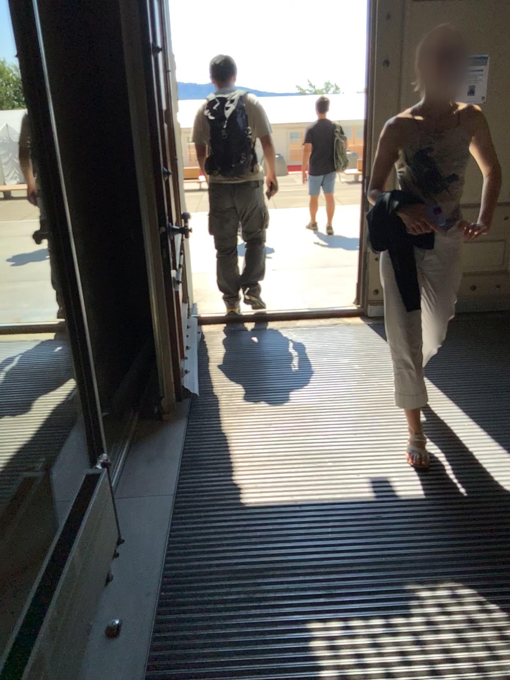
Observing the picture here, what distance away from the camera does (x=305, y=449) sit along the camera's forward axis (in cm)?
262

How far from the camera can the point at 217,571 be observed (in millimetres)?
1920

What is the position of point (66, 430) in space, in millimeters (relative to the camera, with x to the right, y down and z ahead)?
(-956, 499, 2852)

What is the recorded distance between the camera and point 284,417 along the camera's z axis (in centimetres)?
291

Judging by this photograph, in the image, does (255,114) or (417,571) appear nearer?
(417,571)

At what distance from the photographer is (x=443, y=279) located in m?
2.41

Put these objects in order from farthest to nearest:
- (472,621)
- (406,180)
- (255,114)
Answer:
(255,114), (406,180), (472,621)

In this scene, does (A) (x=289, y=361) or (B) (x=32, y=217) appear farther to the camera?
(A) (x=289, y=361)

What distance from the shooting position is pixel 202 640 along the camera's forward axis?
1.67 metres

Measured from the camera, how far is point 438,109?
2.20m

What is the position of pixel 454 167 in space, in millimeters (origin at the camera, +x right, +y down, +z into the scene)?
(816, -673, 2277)

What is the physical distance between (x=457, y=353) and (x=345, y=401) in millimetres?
983

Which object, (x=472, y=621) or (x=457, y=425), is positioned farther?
(x=457, y=425)

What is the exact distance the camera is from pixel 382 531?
208cm

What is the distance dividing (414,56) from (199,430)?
1.93 meters

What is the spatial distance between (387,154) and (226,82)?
1.83 m

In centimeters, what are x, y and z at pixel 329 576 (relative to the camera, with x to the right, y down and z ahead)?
(25, 82, 188)

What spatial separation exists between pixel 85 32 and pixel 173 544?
296cm

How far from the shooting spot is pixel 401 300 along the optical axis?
8.16 feet

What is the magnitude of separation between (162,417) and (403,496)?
1357mm

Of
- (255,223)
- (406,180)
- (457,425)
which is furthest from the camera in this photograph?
(255,223)

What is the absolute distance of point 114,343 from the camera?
341 cm

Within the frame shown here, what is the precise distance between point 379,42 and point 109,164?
6.46 ft
